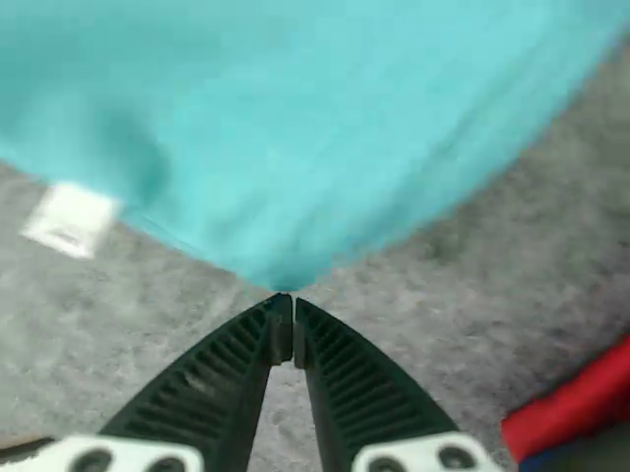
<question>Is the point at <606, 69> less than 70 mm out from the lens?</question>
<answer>No.</answer>
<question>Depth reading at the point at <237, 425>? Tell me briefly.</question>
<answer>It's roughly 88 mm from the lens.</answer>
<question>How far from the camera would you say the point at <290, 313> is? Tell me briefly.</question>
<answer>123 mm from the camera.</answer>
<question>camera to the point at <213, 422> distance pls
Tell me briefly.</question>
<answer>That's 83 mm.</answer>
